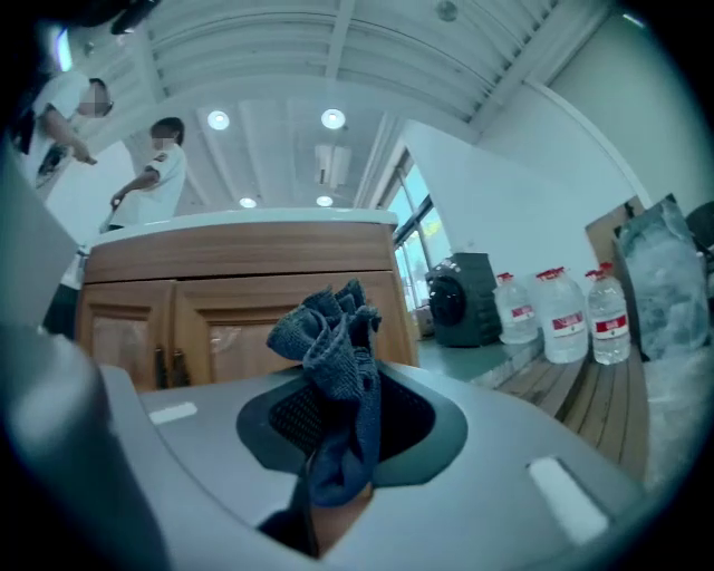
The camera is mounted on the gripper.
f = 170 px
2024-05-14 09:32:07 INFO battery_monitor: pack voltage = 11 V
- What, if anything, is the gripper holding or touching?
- It is holding a crumpled dark blue-grey piece of fabric.
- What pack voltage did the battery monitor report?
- 11 V
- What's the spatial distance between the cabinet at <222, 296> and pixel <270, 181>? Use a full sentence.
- The vector from the cabinet at <222, 296> to pixel <270, 181> has a length of 7.42 m.
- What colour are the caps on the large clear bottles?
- Red
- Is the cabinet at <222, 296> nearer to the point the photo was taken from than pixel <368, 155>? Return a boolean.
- true
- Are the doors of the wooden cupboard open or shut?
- Shut
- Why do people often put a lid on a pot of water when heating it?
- A lid traps heat and steam, so the water boils faster.
